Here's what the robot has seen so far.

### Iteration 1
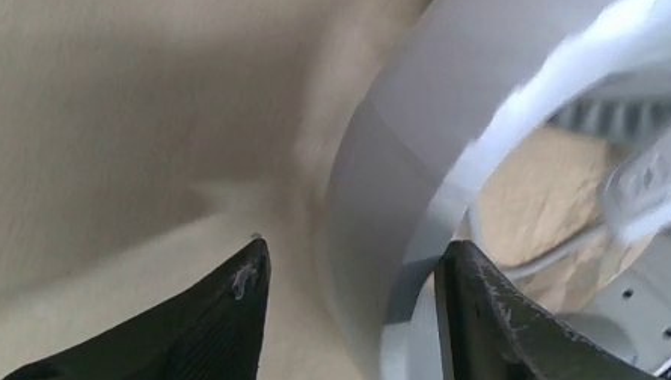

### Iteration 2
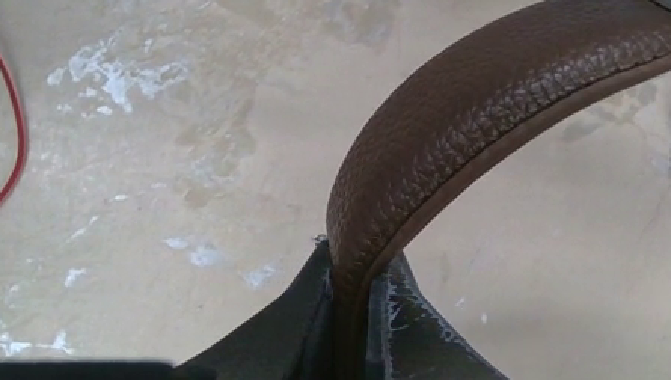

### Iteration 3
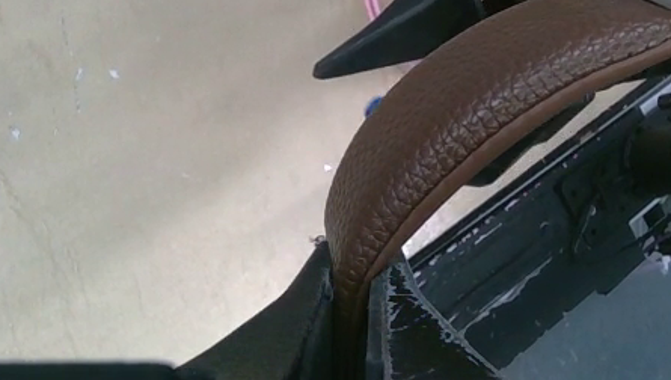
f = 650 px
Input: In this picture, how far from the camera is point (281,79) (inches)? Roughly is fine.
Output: 19 inches
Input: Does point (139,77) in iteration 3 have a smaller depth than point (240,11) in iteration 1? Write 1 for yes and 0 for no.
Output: 0
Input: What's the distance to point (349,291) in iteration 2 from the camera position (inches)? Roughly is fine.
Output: 4 inches
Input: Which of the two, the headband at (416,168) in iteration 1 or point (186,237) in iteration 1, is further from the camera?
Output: point (186,237) in iteration 1
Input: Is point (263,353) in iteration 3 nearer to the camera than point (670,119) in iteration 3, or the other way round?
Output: point (263,353) in iteration 3
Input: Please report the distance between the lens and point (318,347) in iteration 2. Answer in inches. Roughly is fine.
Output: 3 inches
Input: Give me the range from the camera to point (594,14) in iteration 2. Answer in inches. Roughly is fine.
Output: 4 inches
